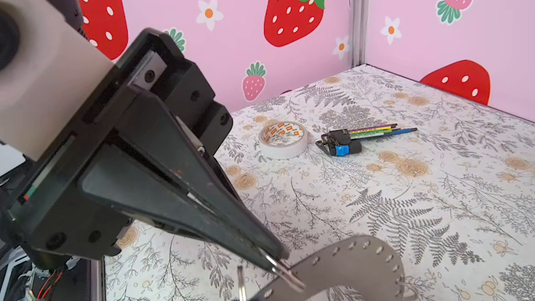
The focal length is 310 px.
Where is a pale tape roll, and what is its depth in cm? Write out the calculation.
Pixel: (282, 136)
Opposite edges: (259, 141), (307, 138)
Span in the image = sqrt((307 - 259)**2 + (141 - 138)**2) = 48 px
Real span ~ 8.9 cm
Depth = focal length * real span / span in the image = 310 * 8.9 / 48 = 57.5 cm
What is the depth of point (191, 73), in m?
0.16
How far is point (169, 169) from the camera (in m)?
0.12
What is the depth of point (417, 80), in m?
0.74
